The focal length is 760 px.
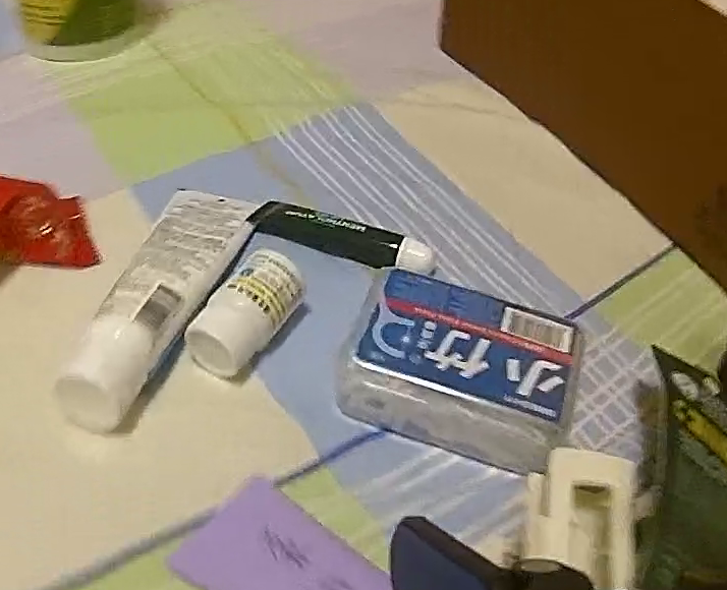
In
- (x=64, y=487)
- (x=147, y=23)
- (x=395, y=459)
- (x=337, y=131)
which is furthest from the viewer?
(x=147, y=23)

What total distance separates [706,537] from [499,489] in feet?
0.25

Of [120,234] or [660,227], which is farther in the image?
[660,227]

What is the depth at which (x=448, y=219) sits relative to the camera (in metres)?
0.36

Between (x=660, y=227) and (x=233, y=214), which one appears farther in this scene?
(x=660, y=227)

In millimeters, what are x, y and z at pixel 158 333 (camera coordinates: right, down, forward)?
(-73, 13, 264)

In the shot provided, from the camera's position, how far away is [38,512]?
0.23 m

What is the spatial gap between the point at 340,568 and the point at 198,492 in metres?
0.06

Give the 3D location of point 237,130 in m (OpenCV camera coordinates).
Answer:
(-0.064, -0.087, 0.388)

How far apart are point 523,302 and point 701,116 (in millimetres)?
123

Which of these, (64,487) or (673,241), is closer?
(64,487)

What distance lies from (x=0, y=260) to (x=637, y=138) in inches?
12.23

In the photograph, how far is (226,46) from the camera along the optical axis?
0.45 m

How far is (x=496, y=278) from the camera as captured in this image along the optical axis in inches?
13.13

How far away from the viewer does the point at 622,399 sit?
0.29 meters

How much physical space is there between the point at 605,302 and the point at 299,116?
0.19m

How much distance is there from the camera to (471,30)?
0.44 m

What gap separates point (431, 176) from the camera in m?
0.38

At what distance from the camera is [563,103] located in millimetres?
400

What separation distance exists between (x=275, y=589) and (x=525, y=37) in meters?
0.32

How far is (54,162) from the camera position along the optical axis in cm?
35.8

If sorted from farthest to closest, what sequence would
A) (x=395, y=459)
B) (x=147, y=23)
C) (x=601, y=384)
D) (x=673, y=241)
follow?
(x=147, y=23)
(x=673, y=241)
(x=601, y=384)
(x=395, y=459)

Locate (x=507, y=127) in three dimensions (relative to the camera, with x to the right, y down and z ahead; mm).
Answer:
(84, -93, 417)
